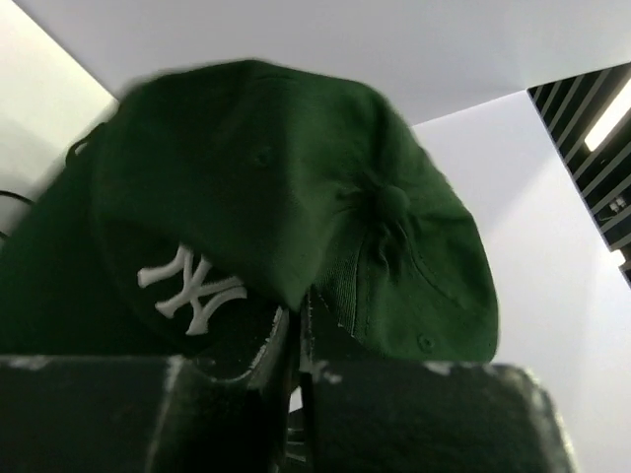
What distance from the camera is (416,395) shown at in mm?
31

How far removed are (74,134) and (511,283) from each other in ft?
3.179

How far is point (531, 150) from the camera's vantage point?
1.034m

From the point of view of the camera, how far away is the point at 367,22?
74.3 centimetres

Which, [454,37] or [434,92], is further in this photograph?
[434,92]

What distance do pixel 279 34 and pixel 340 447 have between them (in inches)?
32.17

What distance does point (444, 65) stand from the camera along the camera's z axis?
884 mm

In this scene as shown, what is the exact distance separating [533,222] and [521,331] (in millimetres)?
281

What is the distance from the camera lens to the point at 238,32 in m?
0.713

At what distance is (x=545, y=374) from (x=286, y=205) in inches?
38.84

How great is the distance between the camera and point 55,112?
0.598 metres

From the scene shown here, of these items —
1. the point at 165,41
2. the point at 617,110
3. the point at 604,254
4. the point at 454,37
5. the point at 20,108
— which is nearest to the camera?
the point at 20,108

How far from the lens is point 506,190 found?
39.68 inches

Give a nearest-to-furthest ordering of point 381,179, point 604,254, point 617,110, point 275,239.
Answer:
point 275,239, point 381,179, point 604,254, point 617,110

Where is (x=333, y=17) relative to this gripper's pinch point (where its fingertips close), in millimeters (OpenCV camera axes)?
(43, -437, 572)

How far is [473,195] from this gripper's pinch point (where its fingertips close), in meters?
0.968

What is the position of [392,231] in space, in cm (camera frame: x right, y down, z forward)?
(3.6, -0.4, 17.4)

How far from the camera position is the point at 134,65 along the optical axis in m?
0.734

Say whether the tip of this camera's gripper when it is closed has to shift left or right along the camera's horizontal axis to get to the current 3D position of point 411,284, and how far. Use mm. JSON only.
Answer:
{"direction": "right", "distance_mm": 49}

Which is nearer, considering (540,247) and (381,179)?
(381,179)

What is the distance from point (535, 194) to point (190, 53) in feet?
2.916

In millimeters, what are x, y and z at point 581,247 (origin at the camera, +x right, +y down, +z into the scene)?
(672, 17, 962)

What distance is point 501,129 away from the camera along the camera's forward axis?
1054 millimetres

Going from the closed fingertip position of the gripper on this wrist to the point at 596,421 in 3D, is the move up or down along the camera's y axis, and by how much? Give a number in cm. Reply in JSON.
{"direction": "down", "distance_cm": 38.9}

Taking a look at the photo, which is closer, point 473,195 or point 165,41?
point 165,41

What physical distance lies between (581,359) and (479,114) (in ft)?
2.202

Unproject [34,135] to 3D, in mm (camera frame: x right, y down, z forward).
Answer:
(-396, -149, 543)
